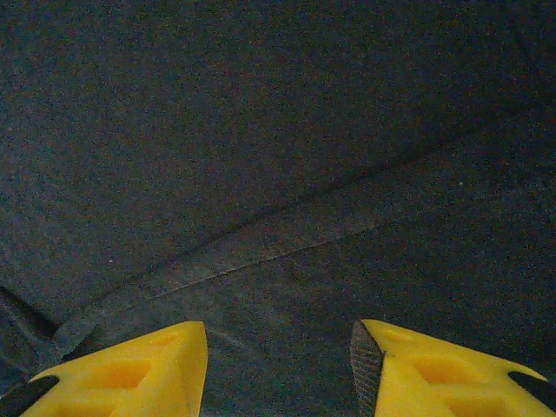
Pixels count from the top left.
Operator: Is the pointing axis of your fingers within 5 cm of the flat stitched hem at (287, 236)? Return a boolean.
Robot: True
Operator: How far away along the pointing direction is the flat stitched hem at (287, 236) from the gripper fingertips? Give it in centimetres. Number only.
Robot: 9.2
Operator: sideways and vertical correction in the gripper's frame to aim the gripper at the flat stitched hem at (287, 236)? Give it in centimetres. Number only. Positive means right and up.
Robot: (0.5, -2.2)
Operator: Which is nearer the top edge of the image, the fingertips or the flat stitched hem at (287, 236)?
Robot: The flat stitched hem at (287, 236)
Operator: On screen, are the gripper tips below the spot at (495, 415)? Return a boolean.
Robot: False
